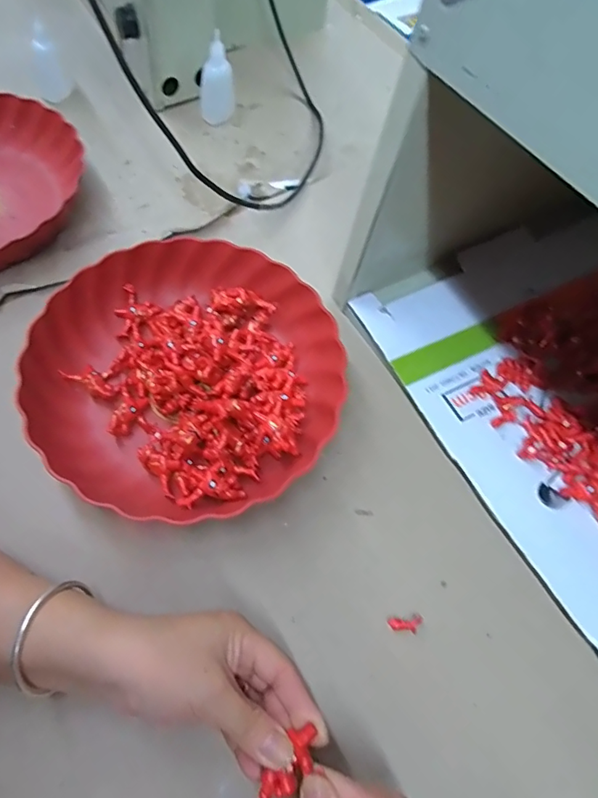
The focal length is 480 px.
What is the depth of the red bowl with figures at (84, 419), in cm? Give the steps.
Edge pixels: (17, 384), (347, 384)
True size ≈ 26.8 cm
Size in the image = 347 - 17 = 330 px
Distance from the camera = focal length · true size / size in the image = 480 · 26.8 / 330 = 39.0 cm
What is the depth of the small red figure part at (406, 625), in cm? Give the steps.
Edge pixels: (386, 620), (421, 624)
True size ≈ 2.4 cm
Size in the image = √((421 - 386)² + (624 - 620)²) = 35 px
Distance from the camera = focal length · true size / size in the image = 480 · 2.4 / 35 = 32.9 cm
